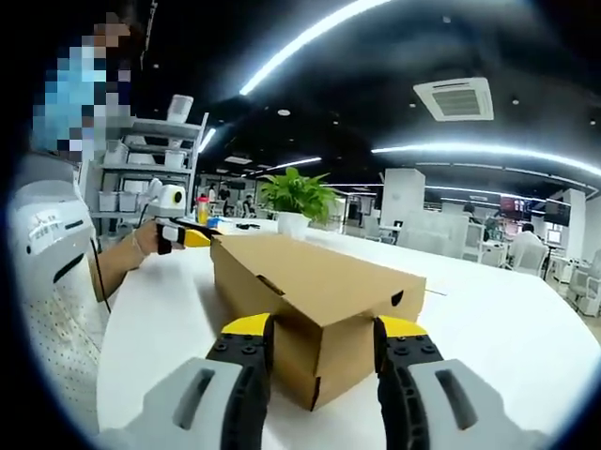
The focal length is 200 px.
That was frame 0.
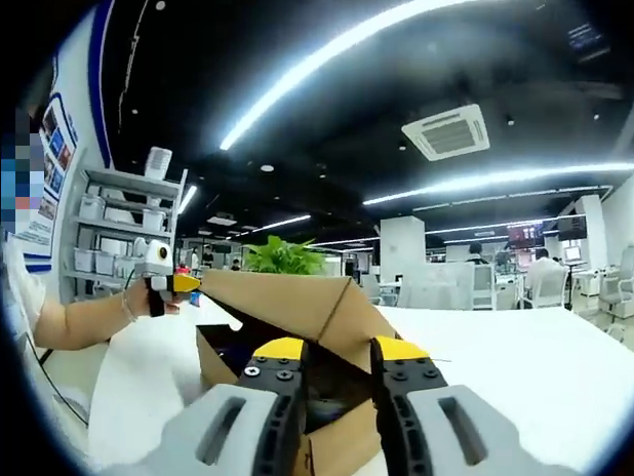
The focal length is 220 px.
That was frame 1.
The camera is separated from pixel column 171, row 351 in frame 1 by 329 mm.
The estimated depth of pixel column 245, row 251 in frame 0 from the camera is 209 mm.
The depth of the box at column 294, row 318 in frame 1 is 112 mm.
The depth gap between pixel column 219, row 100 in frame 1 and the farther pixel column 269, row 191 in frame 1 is 2294 mm.
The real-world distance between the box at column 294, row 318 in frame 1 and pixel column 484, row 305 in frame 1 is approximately 2555 mm.
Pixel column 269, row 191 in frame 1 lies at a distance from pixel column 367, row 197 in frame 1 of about 1970 mm.
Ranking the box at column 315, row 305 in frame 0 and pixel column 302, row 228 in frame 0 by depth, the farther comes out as pixel column 302, row 228 in frame 0.
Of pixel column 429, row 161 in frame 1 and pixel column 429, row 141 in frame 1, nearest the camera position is pixel column 429, row 141 in frame 1.
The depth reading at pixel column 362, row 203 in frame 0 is 5040 mm.
